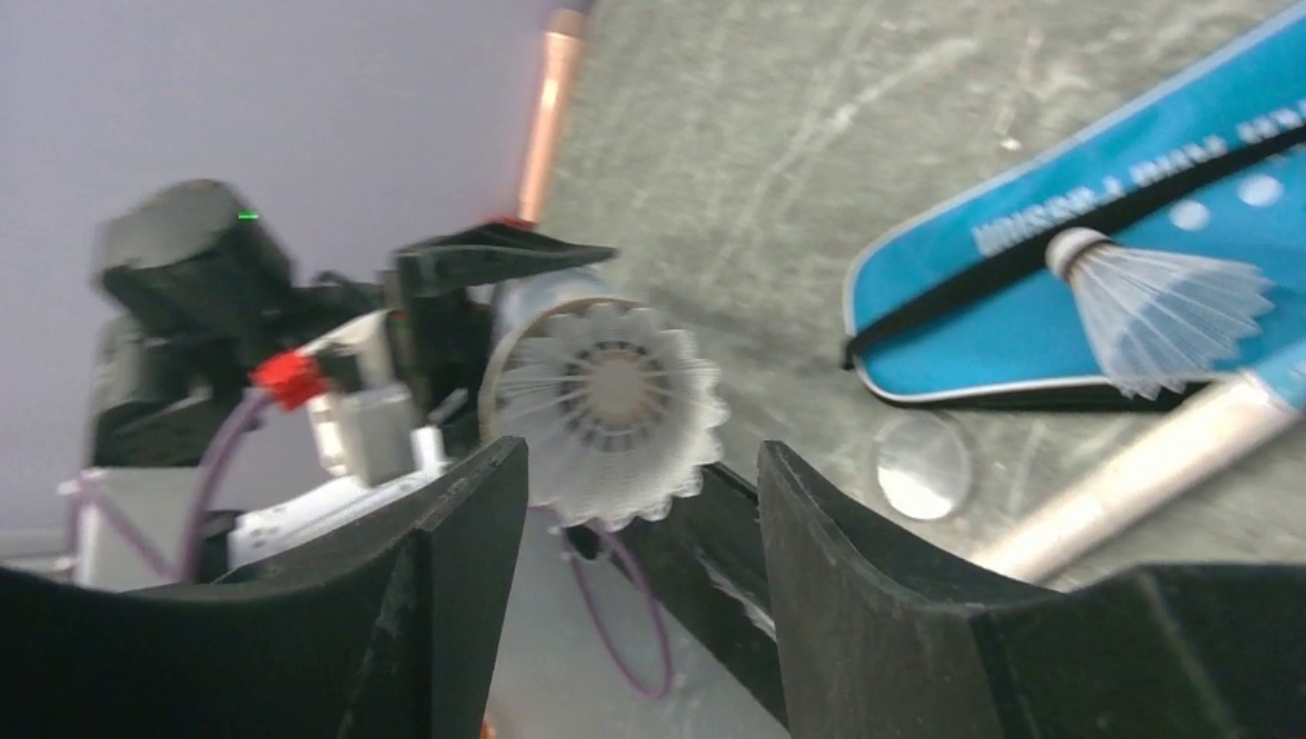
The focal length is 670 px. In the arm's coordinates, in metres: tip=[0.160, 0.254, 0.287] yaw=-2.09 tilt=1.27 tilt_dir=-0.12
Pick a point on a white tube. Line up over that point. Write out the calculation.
White tube: at (1235, 416)
Going straight down, the gripper lands at: (1082, 479)
Error right in the image ≈ 0.058 m
Error up in the image ≈ 0.023 m
Image right, in the arm's axes = (cos(yaw), sin(yaw)) = (cos(-2.09), sin(-2.09)) = (-0.496, -0.868)
Image up, in the arm's axes = (-sin(yaw), cos(yaw)) = (0.868, -0.496)
Move = error right · image right + error up · image up = 0.058 · (-0.496, -0.868) + 0.023 · (0.868, -0.496) = (-0.009, -0.062) m
Target = tip + move = (0.160, 0.254) + (-0.009, -0.062) = (0.151, 0.192) m
Length of the move = √((-0.009)² + (-0.062)²) = 0.063 m
Lined up already (within 0.02 m)? 0.063 ≥ 0.02, so no
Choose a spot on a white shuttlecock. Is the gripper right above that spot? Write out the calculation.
White shuttlecock: at (1172, 307)
Going straight down, the gripper lands at: (1082, 479)
Error right in the image ≈ 0.048 m
Error up in the image ≈ 0.065 m
Image right, in the arm's axes = (cos(yaw), sin(yaw)) = (cos(-2.09), sin(-2.09)) = (-0.496, -0.868)
Image up, in the arm's axes = (-sin(yaw), cos(yaw)) = (0.868, -0.496)
Move = error right · image right + error up · image up = 0.048 · (-0.496, -0.868) + 0.065 · (0.868, -0.496) = (0.033, -0.074) m
Target = tip + move = (0.160, 0.254) + (0.033, -0.074) = (0.193, 0.180) m
Length of the move = √(0.033² + (-0.074)²) = 0.081 m
Lined up (within 0.02 m)? 0.081 ≥ 0.02, so no
